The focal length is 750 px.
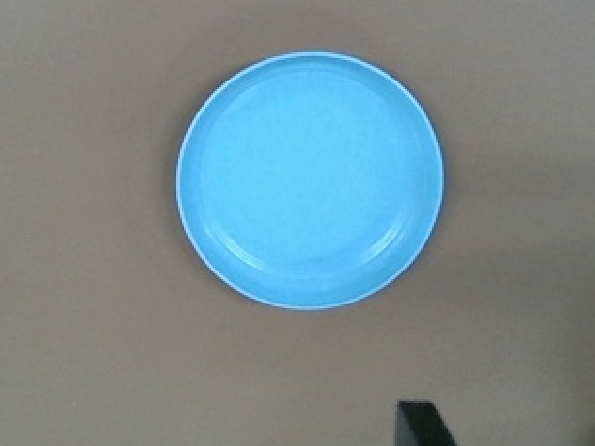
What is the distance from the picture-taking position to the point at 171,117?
0.566m

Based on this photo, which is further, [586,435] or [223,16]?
[586,435]

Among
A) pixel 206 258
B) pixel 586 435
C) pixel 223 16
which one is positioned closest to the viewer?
pixel 223 16

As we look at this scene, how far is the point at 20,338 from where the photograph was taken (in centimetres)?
61.1

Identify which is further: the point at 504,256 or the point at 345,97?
the point at 504,256

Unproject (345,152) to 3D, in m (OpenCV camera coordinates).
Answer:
(0.036, -0.055, 0.579)

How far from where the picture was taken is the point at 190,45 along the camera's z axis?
1.808 ft

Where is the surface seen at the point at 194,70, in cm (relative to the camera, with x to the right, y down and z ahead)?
(-7.8, -11.5, 55.7)

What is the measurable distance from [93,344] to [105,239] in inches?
3.59

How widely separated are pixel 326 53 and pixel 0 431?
416 mm

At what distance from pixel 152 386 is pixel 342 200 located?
223 mm

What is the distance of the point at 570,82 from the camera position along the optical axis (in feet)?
1.910

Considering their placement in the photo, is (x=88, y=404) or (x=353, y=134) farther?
(x=88, y=404)

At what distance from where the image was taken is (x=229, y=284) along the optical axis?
590mm

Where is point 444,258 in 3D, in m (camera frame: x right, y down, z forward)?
(0.116, 0.027, 0.618)

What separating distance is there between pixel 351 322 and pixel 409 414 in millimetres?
485

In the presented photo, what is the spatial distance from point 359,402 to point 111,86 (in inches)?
13.02

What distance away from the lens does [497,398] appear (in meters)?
0.659

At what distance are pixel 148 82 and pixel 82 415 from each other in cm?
28.8

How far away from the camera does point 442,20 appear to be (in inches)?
22.06

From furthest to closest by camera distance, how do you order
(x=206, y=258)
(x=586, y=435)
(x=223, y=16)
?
(x=586, y=435)
(x=206, y=258)
(x=223, y=16)

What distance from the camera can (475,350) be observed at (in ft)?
2.112

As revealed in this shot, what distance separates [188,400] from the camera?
63.9 centimetres
